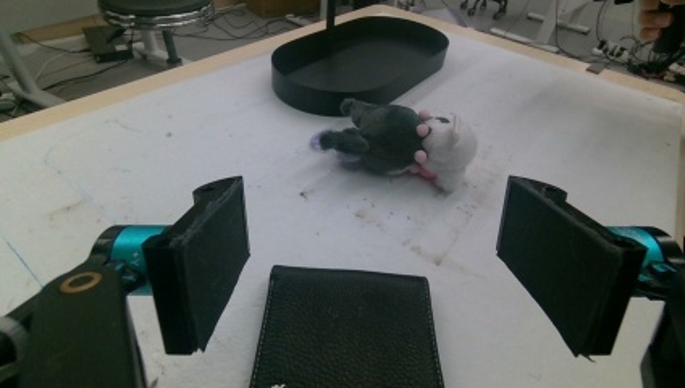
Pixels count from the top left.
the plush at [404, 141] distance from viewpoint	29.4 centimeters.
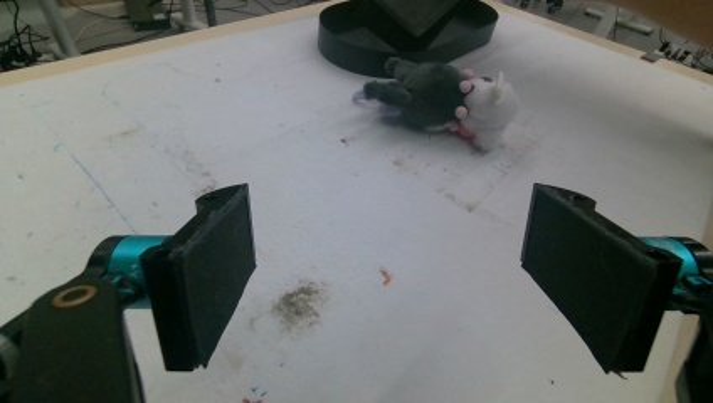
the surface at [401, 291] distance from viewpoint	21.8 centimeters.
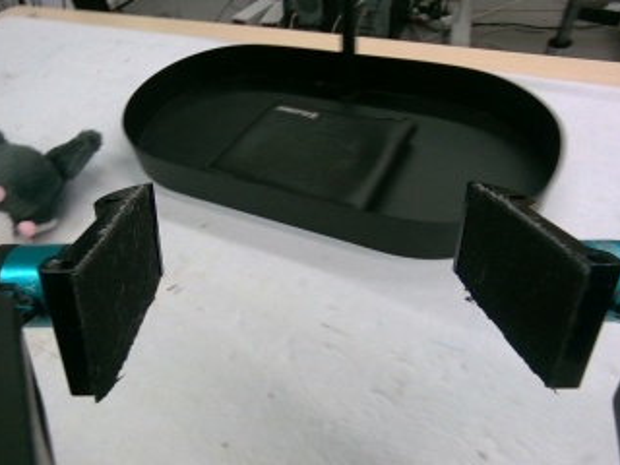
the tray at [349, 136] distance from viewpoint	28.2 centimeters.
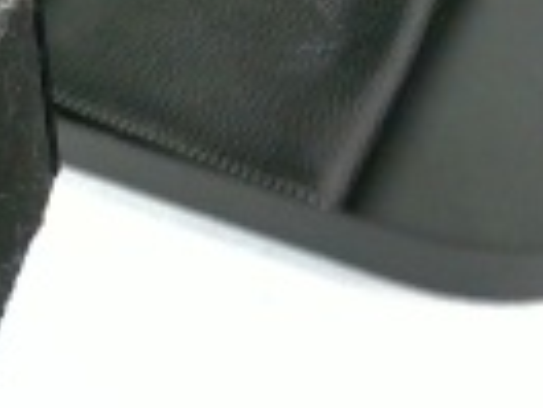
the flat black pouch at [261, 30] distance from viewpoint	24.0 centimeters.
